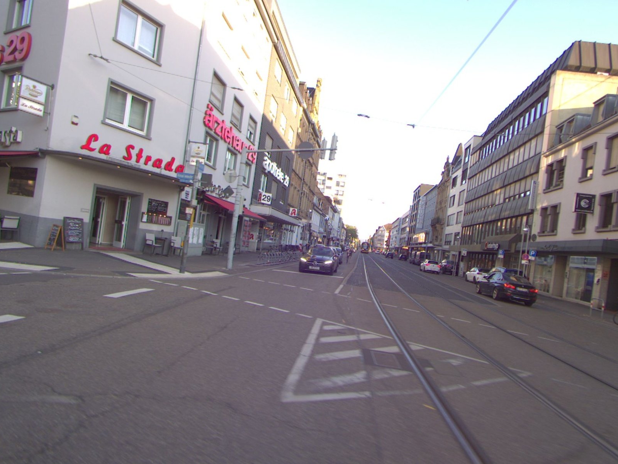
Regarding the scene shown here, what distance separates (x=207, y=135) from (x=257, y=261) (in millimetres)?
7224

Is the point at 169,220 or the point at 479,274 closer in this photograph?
the point at 169,220

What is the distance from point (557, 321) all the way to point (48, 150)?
18016 millimetres

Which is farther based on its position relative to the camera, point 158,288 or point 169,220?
point 169,220

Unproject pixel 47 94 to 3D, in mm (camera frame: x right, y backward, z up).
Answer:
(-9096, -14035, 4616)

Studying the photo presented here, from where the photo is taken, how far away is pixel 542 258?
29886mm

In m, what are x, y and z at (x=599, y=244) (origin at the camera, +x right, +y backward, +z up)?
(15.80, -19.83, -0.64)

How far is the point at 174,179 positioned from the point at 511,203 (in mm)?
33072

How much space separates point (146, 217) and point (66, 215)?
10.4 ft

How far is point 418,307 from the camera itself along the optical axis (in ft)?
35.8

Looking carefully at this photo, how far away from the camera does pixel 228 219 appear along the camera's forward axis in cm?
2559

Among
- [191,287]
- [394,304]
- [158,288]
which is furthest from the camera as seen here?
[394,304]

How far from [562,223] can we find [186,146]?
25.9 metres

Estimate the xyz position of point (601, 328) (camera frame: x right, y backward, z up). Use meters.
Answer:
(10.13, -12.53, -3.21)

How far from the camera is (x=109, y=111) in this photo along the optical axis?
52.1 ft

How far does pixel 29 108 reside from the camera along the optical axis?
1335 centimetres

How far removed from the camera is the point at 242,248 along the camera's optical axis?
2880cm

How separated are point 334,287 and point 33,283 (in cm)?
857

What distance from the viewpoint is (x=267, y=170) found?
3225 centimetres

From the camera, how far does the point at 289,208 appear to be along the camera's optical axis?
4158 cm

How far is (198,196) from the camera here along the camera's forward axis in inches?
515

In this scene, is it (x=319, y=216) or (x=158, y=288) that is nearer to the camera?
(x=158, y=288)

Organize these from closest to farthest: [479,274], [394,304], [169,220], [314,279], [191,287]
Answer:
[191,287], [394,304], [314,279], [169,220], [479,274]
